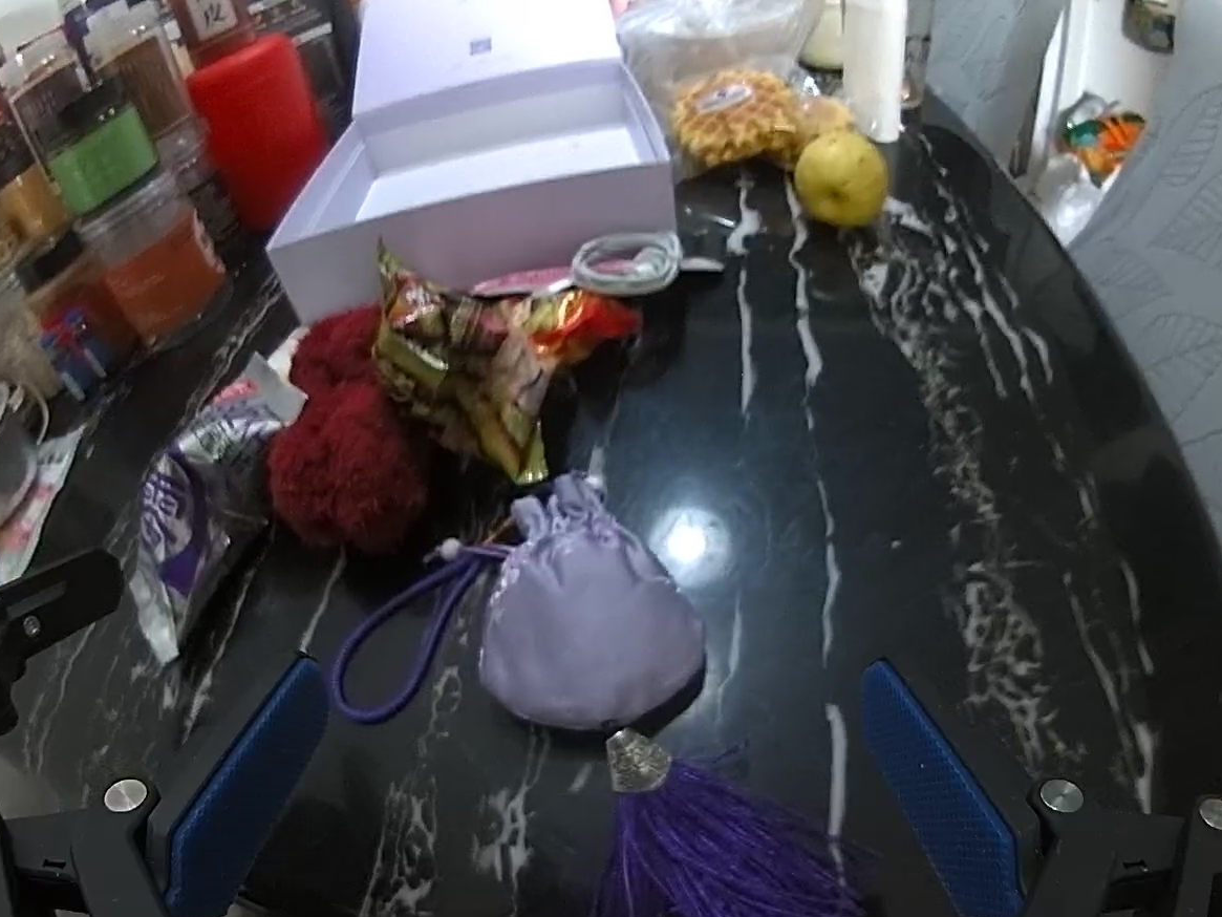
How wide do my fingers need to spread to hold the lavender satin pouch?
0.061 m

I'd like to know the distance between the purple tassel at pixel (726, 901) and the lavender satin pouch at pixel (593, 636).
0.083 m

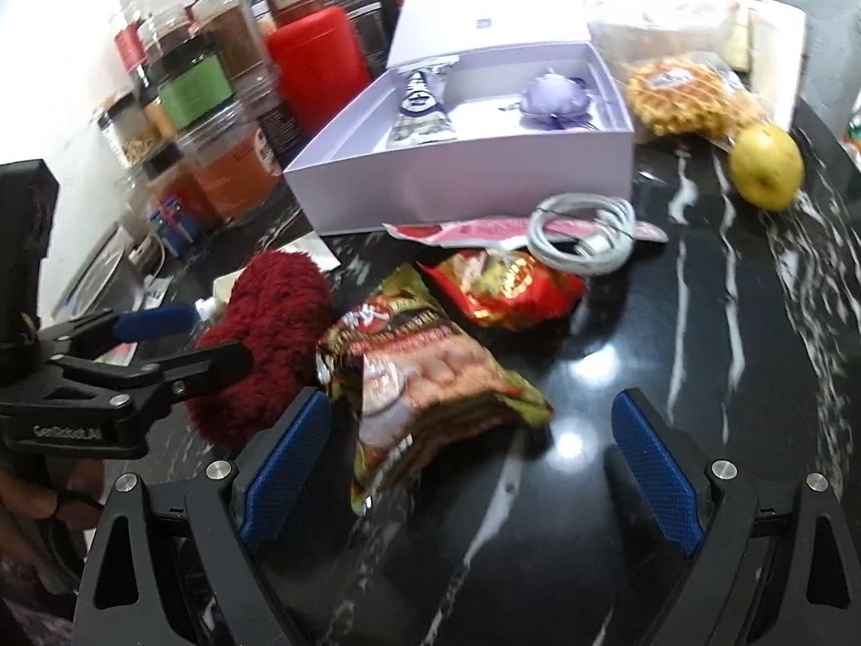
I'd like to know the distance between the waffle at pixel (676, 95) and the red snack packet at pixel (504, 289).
0.220 m

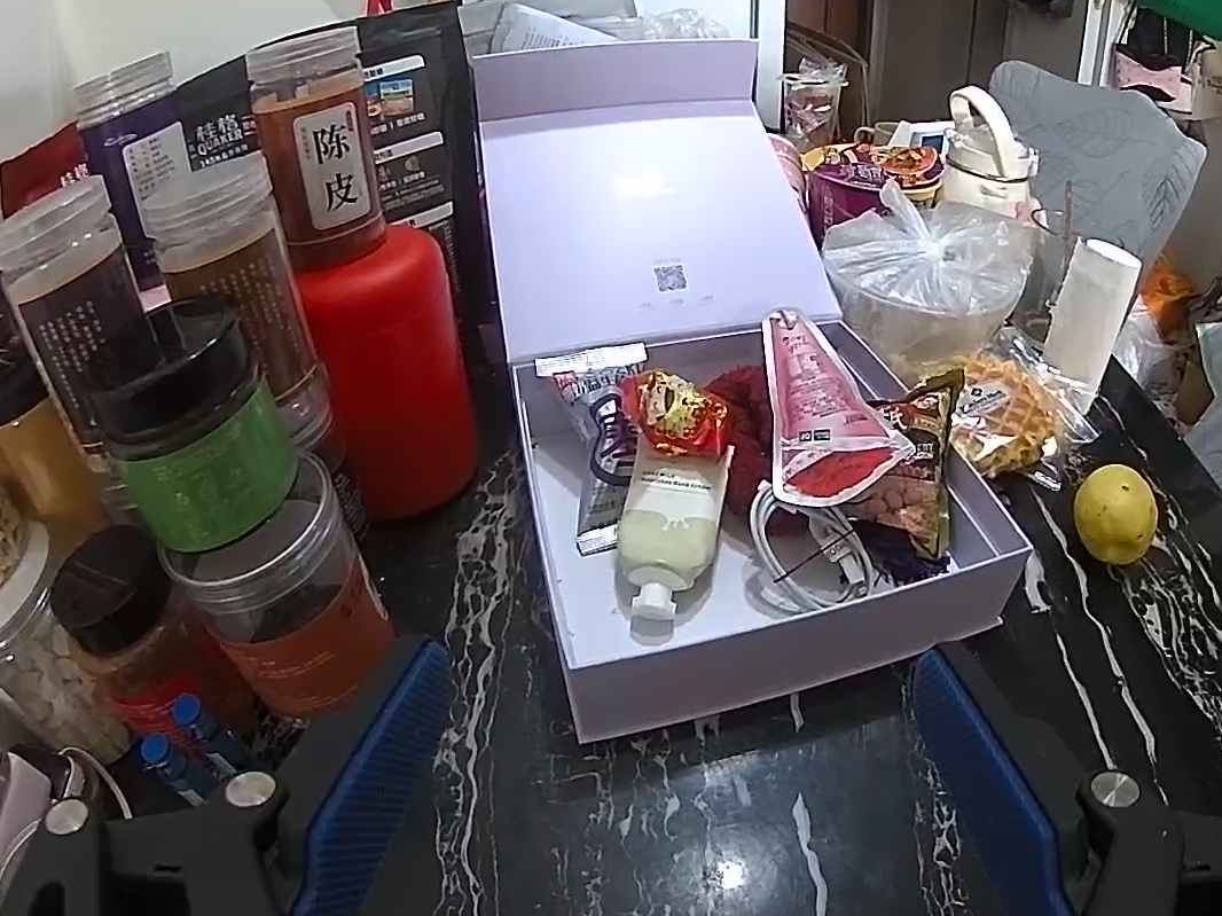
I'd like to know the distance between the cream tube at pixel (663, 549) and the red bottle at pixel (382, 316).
0.180 m

